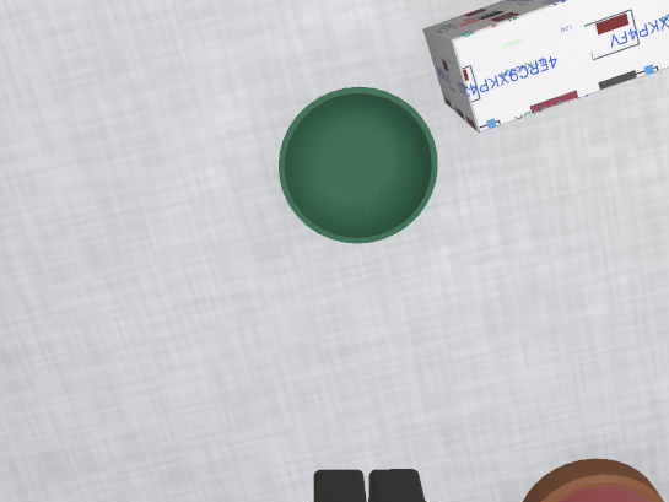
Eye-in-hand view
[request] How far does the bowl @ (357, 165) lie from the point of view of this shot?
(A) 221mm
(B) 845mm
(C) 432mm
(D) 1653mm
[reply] C
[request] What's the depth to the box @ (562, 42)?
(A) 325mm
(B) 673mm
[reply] A
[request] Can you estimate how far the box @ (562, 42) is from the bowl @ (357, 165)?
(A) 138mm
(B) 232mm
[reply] A
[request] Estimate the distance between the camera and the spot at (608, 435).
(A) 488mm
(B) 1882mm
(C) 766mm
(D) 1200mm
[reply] A
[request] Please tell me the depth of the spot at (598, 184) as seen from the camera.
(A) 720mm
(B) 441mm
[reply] B
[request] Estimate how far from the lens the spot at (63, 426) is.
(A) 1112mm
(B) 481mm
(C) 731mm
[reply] B
